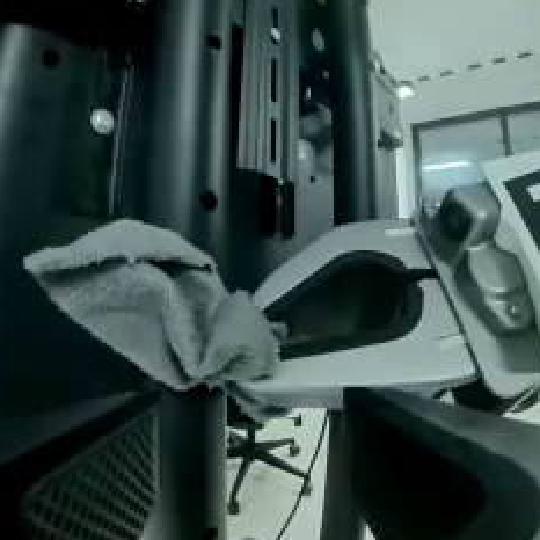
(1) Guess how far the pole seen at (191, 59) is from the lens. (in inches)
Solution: 7.0in
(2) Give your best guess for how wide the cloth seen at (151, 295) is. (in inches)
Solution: 2.0in
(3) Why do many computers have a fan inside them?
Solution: The fan moves air over the hot parts to keep them from overheating.
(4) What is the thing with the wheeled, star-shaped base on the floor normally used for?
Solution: Sitting on
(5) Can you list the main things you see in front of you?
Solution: Crumpled cloth, dark poles, pale looped gripper part, wheeled chair base, cable, window
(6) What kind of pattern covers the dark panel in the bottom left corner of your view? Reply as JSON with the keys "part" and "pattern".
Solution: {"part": "bottom left dark panel", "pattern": "mesh-like grid"}
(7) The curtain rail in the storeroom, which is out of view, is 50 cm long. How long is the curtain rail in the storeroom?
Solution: 50 cm
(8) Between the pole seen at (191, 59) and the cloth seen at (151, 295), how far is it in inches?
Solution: 5.1in
